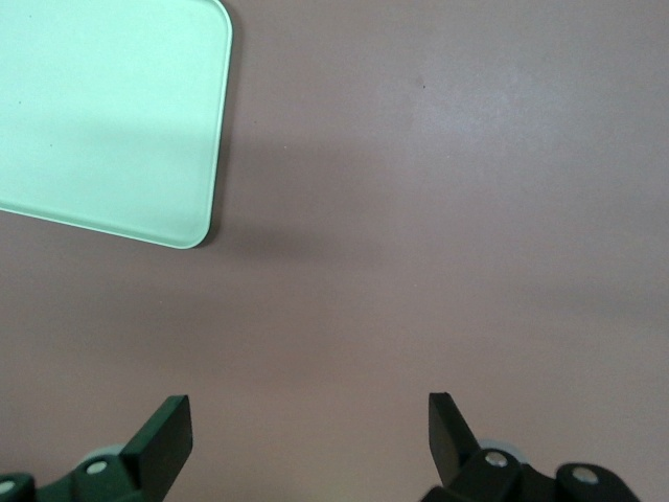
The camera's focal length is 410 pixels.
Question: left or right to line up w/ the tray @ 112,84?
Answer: left

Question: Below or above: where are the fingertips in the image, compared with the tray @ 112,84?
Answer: below

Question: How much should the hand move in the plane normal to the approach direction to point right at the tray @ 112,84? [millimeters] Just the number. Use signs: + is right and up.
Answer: [-225, 207]

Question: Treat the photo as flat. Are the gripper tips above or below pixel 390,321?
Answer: below

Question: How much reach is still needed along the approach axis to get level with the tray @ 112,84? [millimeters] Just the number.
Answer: 290

